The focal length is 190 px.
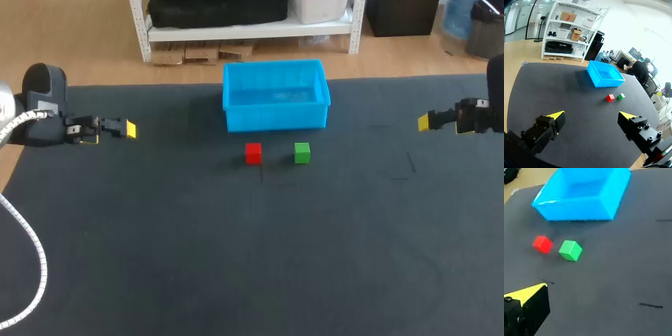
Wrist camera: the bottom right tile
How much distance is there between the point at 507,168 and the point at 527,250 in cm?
414.3

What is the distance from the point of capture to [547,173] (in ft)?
8.968

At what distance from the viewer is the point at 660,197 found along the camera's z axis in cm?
36.1

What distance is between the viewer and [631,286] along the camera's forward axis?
0.961 feet

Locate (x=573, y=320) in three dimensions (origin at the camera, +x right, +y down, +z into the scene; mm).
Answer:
(-29, 122, 314)

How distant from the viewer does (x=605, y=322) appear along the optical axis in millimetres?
282

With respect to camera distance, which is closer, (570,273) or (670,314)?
(670,314)

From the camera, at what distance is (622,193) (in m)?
0.414

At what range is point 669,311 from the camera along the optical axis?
238mm

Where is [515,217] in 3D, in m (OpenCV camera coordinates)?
(-0.281, -0.122, 0.667)

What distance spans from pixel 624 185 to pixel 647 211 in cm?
9.9

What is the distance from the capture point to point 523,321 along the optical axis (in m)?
0.086

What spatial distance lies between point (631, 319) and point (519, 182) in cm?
364.6

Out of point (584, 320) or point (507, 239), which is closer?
point (584, 320)

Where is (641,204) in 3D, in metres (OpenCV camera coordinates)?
(0.115, -0.102, 0.379)

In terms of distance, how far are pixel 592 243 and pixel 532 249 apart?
7.54 inches

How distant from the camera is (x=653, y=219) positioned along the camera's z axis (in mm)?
342

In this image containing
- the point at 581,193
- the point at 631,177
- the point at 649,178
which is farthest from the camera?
the point at 581,193

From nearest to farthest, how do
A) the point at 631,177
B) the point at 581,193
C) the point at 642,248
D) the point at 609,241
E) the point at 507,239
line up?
1. the point at 642,248
2. the point at 609,241
3. the point at 631,177
4. the point at 581,193
5. the point at 507,239

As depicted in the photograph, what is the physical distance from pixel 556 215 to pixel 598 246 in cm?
15.9

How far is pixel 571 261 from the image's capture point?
394mm

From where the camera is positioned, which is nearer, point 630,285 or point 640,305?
point 640,305

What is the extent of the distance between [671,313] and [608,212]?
23.5 centimetres
